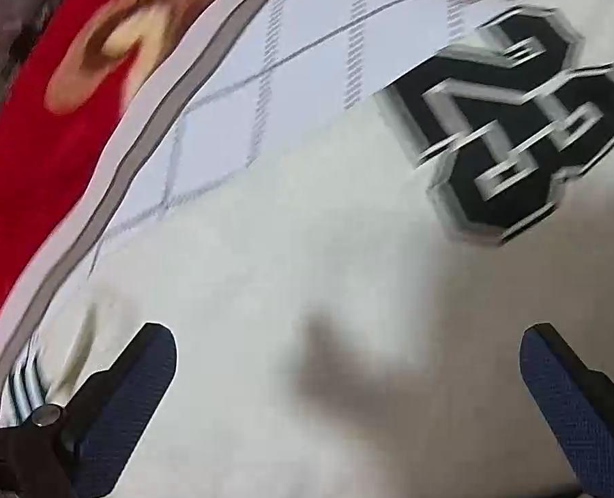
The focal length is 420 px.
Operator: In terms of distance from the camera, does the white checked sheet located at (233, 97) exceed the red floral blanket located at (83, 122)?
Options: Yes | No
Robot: No
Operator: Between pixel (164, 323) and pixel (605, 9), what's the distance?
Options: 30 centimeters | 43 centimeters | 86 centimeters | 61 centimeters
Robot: 30 centimeters
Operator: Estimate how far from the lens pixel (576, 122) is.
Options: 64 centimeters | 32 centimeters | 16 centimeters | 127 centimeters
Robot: 16 centimeters
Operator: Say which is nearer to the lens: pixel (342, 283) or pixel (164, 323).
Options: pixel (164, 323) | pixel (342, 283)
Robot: pixel (342, 283)
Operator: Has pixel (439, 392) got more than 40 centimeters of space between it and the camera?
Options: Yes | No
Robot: No
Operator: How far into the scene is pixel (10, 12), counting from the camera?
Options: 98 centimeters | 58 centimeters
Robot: 98 centimeters
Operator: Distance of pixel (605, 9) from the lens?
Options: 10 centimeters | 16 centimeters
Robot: 16 centimeters
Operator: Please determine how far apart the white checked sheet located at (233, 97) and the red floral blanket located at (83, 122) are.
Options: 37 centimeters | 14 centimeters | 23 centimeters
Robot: 14 centimeters
